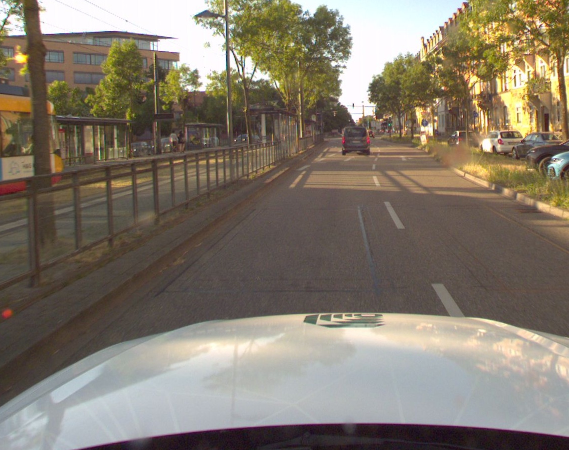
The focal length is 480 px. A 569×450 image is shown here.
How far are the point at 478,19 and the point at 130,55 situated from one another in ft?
78.3

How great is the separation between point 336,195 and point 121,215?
496 cm

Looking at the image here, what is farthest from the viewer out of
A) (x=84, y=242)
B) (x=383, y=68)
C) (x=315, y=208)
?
(x=383, y=68)

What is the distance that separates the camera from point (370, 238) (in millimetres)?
6954

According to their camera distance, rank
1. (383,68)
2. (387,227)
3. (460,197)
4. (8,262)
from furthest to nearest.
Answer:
1. (383,68)
2. (460,197)
3. (387,227)
4. (8,262)

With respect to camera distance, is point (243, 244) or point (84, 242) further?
point (243, 244)

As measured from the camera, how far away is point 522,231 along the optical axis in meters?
7.00

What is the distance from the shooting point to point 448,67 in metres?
28.9

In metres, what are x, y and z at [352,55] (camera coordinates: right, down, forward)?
(4.76, -11.49, 31.69)

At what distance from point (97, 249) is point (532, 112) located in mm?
43240

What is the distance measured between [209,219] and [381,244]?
287 cm

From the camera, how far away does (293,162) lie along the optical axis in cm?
2210

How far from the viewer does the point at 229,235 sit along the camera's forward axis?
7347 mm

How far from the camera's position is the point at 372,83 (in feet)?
211

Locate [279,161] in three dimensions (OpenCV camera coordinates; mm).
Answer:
(-123, -2802, 21338)

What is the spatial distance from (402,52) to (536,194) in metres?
49.3

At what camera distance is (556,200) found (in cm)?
872

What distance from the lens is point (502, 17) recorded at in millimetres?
14437

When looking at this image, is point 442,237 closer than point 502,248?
No

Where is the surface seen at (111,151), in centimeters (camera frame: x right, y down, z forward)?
(-1057, -464, 3115)

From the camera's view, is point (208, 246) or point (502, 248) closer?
point (502, 248)

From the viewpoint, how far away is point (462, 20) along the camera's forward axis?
1863cm

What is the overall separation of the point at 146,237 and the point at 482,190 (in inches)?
337
